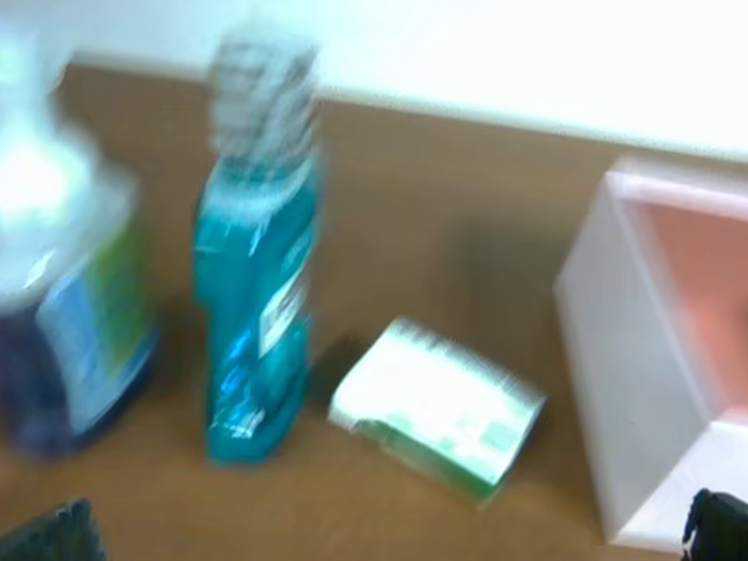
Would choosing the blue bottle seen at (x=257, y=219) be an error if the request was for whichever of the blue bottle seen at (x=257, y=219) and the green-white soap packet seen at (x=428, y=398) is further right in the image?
yes
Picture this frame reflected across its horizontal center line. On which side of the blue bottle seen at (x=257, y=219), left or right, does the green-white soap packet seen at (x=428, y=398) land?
right
